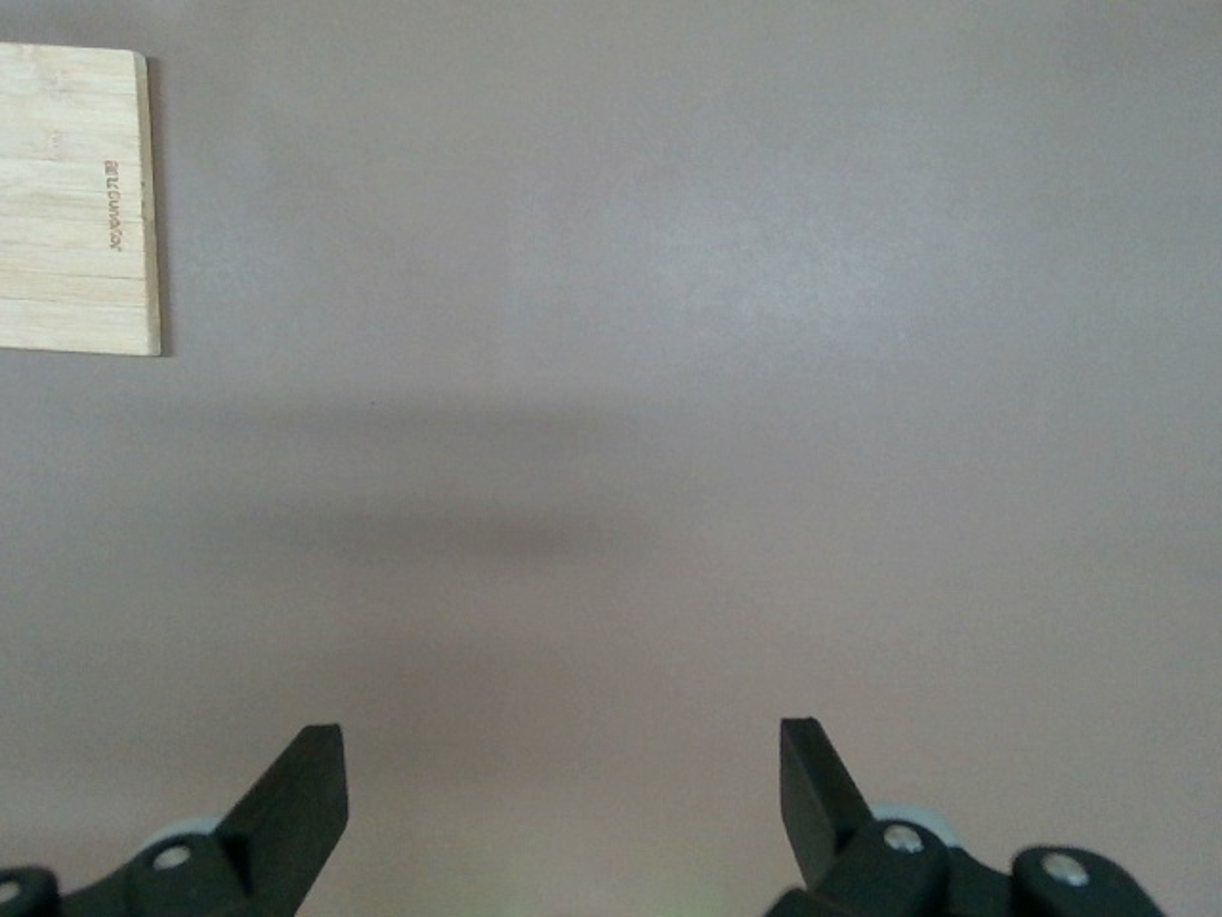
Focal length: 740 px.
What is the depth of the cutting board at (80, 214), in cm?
57.6
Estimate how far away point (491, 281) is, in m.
0.60
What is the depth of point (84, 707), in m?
0.69
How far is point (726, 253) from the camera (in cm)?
59.2
